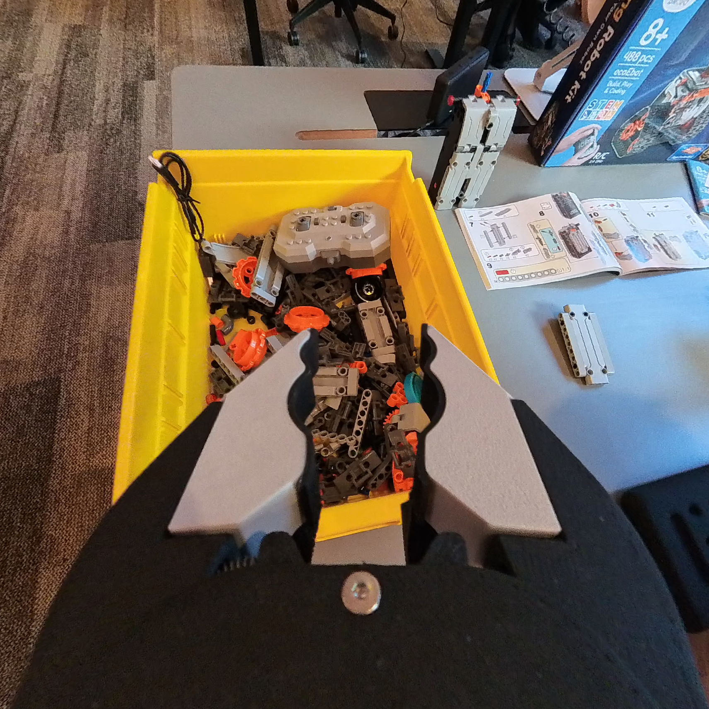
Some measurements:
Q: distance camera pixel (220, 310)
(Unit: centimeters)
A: 32.8
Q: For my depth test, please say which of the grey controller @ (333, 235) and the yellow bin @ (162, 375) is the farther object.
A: grey controller
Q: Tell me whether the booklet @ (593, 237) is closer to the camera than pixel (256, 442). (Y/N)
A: N
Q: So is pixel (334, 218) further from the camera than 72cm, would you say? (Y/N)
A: N
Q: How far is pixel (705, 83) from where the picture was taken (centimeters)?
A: 39.5
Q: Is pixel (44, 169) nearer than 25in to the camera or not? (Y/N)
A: N
